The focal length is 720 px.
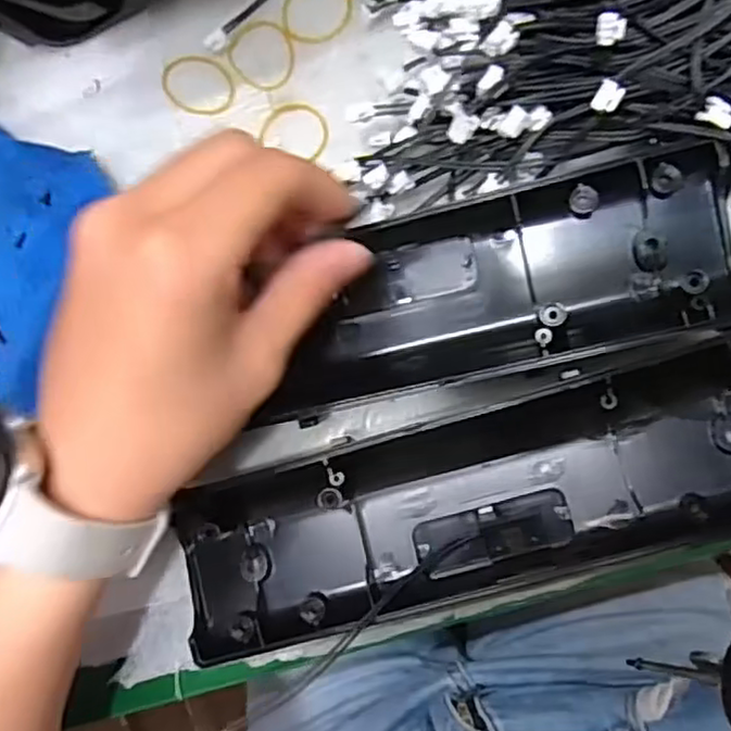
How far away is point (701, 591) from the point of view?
18.49 inches

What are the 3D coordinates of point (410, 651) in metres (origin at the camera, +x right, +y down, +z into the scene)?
(0.033, 0.204, 0.499)

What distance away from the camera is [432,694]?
43.2 centimetres

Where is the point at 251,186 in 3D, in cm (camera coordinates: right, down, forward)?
(-3.1, -4.9, 20.7)

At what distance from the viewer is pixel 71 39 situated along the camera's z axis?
33.5 centimetres

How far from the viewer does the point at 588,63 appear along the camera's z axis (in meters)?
0.25

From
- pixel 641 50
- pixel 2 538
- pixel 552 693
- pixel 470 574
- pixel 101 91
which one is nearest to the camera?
pixel 2 538

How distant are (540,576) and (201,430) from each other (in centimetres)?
14.8

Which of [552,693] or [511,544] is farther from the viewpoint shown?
[552,693]

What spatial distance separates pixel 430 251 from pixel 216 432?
4.72 inches

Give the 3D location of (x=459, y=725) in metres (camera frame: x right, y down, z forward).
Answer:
(0.054, 0.201, 0.387)

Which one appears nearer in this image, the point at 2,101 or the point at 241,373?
the point at 241,373

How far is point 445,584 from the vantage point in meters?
0.28

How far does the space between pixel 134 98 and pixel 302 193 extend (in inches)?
6.09

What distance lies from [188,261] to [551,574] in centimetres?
18.2

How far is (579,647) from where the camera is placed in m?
0.44

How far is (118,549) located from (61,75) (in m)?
0.23

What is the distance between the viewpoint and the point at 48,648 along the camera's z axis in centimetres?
22.2

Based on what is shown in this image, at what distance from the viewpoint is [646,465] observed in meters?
0.27

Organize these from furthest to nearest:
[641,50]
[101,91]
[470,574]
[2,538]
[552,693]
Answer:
[552,693]
[101,91]
[470,574]
[641,50]
[2,538]

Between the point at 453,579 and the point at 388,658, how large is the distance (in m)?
0.25

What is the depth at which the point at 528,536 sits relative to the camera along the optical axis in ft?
0.88

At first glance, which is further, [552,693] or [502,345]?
[552,693]
